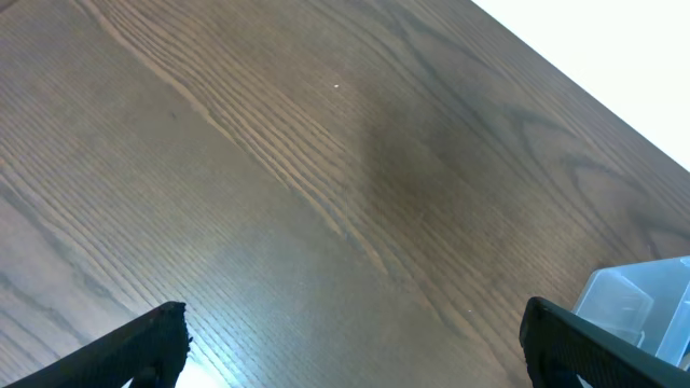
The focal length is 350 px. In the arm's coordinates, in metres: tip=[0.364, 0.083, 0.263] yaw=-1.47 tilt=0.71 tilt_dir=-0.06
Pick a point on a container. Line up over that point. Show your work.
Container: at (633, 302)
Spot straight below the gripper: (308, 290)
Gap right in the picture: about 0.366 m
Gap up in the picture: about -0.011 m
Picture right, in the arm's axes = (cos(yaw), sin(yaw)) = (cos(-1.47), sin(-1.47)) = (0.101, -0.995)
Picture up, in the arm's axes = (-sin(yaw), cos(yaw)) = (0.995, 0.101)
Move = gap right * picture right + gap up * picture up = 0.366 * (0.101, -0.995) + (-0.011) * (0.995, 0.101) = (0.026, -0.365) m
New position = tip + move = (0.364, 0.083) + (0.026, -0.365) = (0.390, -0.282) m
Length of the move = sqrt(0.026^2 + (-0.365)^2) = 0.366 m
Lined up before the move (within 0.02 m)? 0.366 >= 0.02, so no
